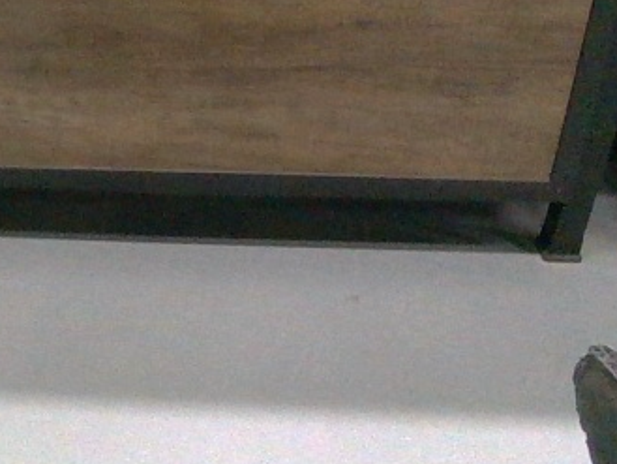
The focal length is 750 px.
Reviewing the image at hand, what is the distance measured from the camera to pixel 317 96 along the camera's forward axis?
2.970 feet

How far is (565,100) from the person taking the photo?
3.044 feet

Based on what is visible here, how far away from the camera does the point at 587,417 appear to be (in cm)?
10.5

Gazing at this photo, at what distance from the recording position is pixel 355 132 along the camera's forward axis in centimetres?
93.5

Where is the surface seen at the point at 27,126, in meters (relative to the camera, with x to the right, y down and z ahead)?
(-0.356, -0.133, 0.907)

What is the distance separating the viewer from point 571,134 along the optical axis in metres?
0.95

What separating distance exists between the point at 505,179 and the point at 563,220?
109 millimetres

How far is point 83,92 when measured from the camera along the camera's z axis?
0.88 metres

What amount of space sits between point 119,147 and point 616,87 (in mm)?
603

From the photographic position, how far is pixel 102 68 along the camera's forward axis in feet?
2.85

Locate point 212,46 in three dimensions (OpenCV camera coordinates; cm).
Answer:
(-11.2, -21.7, 85.9)

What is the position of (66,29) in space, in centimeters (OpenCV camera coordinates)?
(-28.2, -23.7, 83.7)

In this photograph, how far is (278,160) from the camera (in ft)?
3.12

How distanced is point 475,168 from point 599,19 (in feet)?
0.72

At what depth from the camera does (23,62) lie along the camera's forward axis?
0.86 metres

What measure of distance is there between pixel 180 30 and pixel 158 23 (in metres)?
0.03
